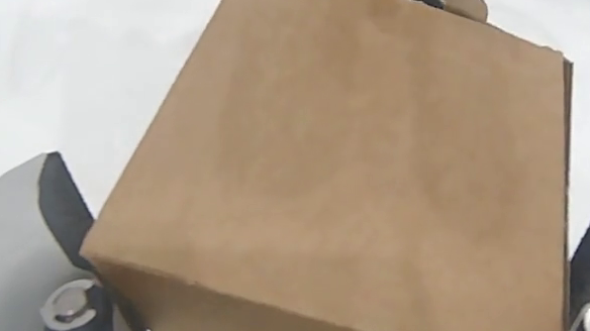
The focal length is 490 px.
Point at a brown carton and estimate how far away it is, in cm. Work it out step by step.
Location: (340, 202)
Edges: (148, 130), (565, 254)
Span in pixels = sqrt((565 - 148)**2 + (254 - 130)**2) = 435 px
Actual span ~ 8.2 cm
Distance = focal length * actual span / span in pixels = 490 * 8.2 / 435 = 9.2 cm
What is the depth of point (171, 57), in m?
0.193
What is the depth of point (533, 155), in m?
0.101
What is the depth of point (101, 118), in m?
0.177
